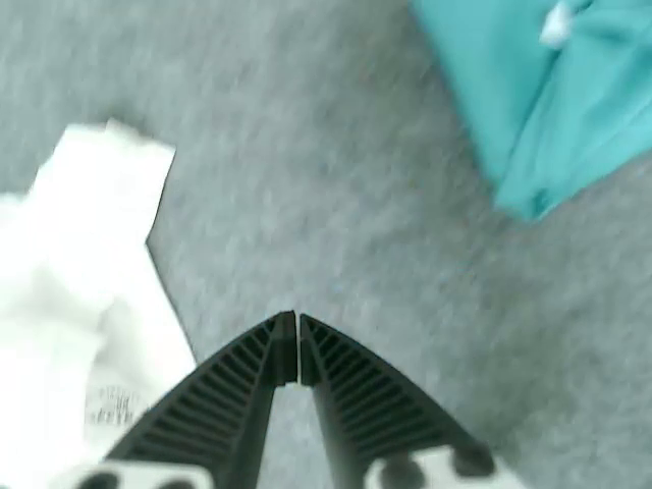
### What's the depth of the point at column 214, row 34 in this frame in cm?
25.8

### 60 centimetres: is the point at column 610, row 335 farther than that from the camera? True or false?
False.

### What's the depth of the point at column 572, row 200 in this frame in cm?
24.5

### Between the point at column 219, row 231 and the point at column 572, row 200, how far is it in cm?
19.4

